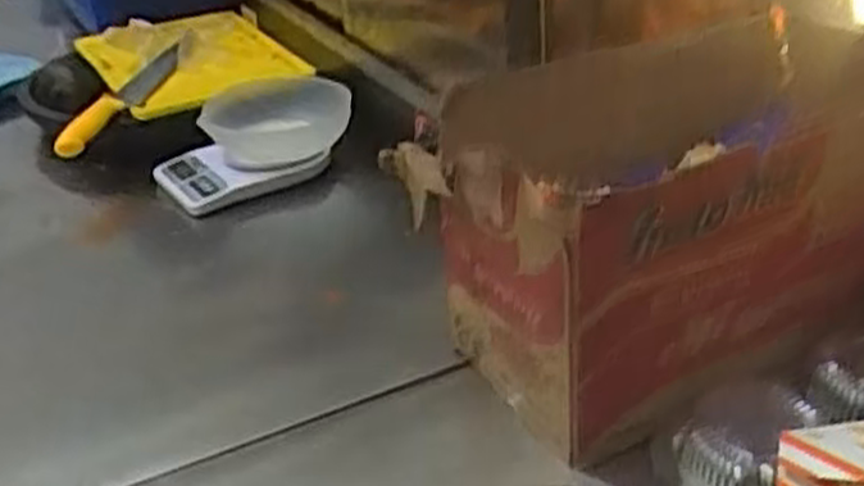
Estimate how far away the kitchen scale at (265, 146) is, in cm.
127.6
